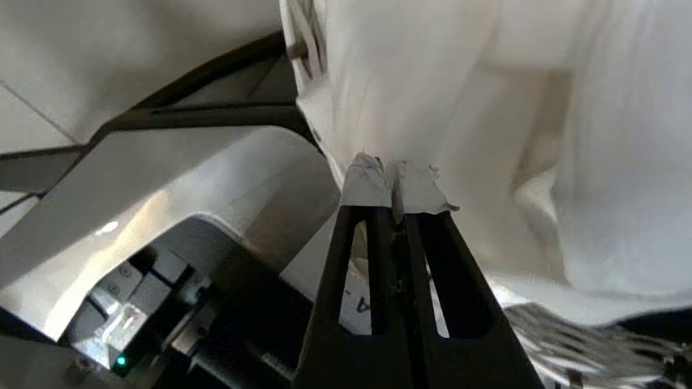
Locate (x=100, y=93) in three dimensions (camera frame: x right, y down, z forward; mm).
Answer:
(-305, -125, 654)

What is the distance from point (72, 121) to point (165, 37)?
7.32 inches

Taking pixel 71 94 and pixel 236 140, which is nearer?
pixel 236 140

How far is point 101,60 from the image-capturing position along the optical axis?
0.633m

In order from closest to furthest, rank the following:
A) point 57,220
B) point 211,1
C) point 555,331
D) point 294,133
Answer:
point 555,331, point 294,133, point 57,220, point 211,1

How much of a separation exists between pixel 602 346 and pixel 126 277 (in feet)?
1.201

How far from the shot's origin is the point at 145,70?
0.628m

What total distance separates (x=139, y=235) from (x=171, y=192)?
0.049m

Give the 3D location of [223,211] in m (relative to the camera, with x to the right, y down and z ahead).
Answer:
(-0.086, 0.012, 0.370)

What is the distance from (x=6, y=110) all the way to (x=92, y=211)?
0.415 metres

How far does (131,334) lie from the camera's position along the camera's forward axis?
1.605 feet

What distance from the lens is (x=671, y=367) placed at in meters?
0.247

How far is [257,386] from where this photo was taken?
0.431 m

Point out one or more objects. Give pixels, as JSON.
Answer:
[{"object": "garment", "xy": [553, 87]}]

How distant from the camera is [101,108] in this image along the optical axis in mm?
664

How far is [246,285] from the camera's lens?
1.299 feet

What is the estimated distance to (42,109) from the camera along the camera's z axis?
2.238ft

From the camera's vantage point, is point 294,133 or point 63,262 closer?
point 294,133
